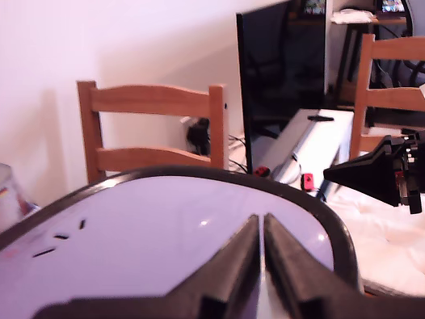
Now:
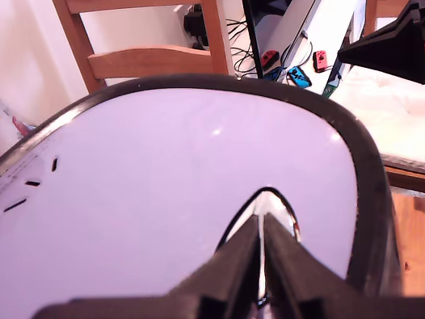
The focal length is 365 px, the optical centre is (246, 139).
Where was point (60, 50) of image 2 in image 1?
[72, 141]
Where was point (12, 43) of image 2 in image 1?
[32, 128]
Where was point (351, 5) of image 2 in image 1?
[338, 138]
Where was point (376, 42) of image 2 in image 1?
[355, 166]
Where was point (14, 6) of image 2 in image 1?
[43, 98]
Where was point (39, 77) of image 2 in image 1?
[46, 162]
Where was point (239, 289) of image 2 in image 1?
on the gripper
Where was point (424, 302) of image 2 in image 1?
on the gripper
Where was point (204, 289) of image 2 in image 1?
on the gripper
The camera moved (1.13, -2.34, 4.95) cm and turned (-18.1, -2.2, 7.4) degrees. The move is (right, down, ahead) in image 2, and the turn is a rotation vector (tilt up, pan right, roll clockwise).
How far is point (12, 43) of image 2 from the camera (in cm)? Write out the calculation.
Same point in image 1: (32, 128)
Lens distortion: small
Without the rotation = (32, 128) rotated by (18.1, 2.2, -7.4) degrees = (33, 38)
Shift in x = 33 - 12 = 21 px
Pixels from centre = 33 - 246 = -213 px
Depth = (focal length * move right - pixels from centre * move ahead) / shift = (365 * 1.13 - (-213) * 4.95) / 21 = (412.45 - (-1054.35)) / 21 = 1466.8 / 21 = 69.8 cm
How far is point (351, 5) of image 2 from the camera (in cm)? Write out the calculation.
Same point in image 1: (338, 138)
Lens distortion: small
Without the rotation = (338, 138) rotated by (18.1, 2.2, -7.4) degrees = (350, 4)
Shift in x = 350 - 351 = -1 px, too small to triangulate
Depth: about 148.0 cm
